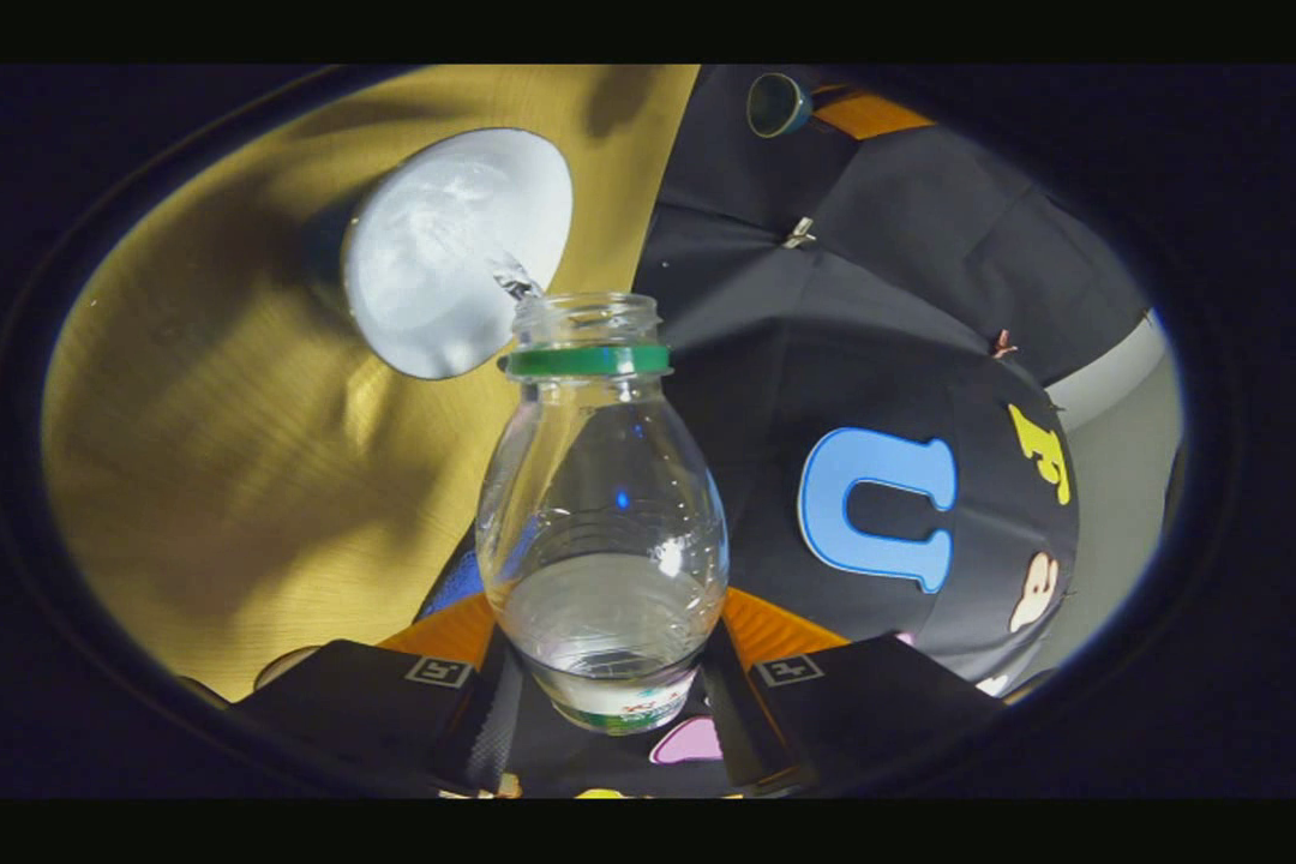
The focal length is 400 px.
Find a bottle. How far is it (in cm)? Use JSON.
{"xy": [600, 520], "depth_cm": 8.4}
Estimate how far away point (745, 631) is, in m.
0.101
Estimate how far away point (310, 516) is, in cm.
12.5
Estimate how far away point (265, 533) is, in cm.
10.2
